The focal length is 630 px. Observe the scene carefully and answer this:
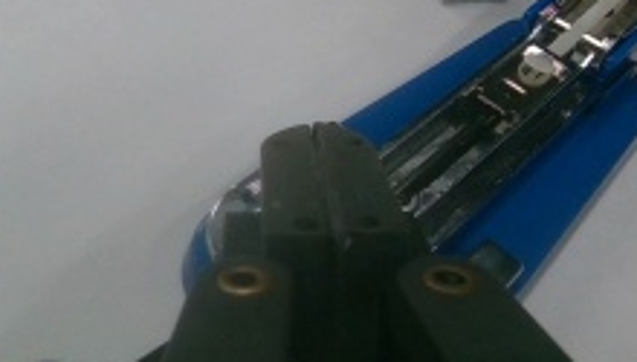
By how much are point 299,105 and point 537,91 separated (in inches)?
2.42

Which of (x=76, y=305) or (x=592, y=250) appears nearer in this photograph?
(x=76, y=305)

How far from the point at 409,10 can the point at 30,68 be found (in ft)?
0.397

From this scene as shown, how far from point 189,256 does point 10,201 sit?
4.7 cm

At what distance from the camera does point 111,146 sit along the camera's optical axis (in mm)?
157

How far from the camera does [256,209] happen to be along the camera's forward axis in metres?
0.109

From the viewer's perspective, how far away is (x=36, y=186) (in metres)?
0.146

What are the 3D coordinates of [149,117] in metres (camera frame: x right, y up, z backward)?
(-0.046, 0.017, -0.164)

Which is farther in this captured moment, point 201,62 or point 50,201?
point 201,62

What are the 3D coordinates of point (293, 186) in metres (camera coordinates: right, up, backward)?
(-0.004, -0.001, -0.091)

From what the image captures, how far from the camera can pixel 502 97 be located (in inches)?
5.58

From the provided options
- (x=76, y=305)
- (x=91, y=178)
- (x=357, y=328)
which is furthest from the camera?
(x=91, y=178)

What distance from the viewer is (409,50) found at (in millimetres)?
196

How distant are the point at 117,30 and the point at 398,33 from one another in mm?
88

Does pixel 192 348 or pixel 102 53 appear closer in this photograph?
pixel 192 348

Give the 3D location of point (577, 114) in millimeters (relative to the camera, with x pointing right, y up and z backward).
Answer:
(62, 16, -158)

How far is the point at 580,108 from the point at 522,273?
4.5 centimetres

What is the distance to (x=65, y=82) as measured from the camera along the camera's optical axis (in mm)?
168

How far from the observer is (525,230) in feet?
0.473

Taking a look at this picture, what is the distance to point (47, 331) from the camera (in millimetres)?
124

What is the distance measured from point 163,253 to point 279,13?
0.311 ft

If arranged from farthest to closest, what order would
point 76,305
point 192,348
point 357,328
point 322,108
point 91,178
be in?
point 322,108 → point 91,178 → point 76,305 → point 357,328 → point 192,348

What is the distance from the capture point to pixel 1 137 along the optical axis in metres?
0.153
